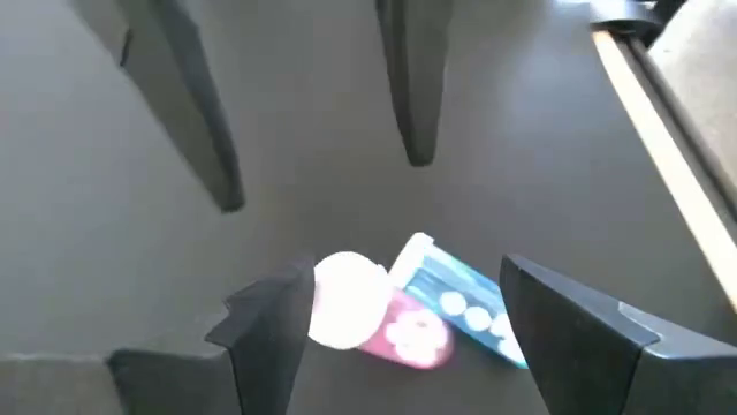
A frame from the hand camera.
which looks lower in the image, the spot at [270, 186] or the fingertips The fingertips.
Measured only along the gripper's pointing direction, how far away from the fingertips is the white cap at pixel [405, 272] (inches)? 1.5
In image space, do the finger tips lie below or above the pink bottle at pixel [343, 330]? Above.
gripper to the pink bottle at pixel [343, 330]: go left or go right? left
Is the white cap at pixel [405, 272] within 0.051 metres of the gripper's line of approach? Yes.
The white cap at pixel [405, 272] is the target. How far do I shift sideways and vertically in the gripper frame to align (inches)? 0.1 right, then 0.8 down
